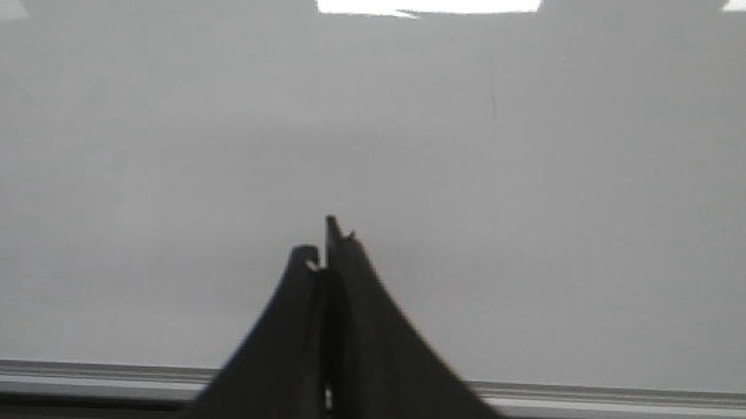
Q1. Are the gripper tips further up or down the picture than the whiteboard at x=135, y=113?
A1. down

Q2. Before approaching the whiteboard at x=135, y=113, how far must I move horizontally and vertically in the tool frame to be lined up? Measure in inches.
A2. left by 4.1 inches; down by 2.2 inches

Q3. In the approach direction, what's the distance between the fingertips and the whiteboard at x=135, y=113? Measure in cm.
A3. approximately 23.7 centimeters

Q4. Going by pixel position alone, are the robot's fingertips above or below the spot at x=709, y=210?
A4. below

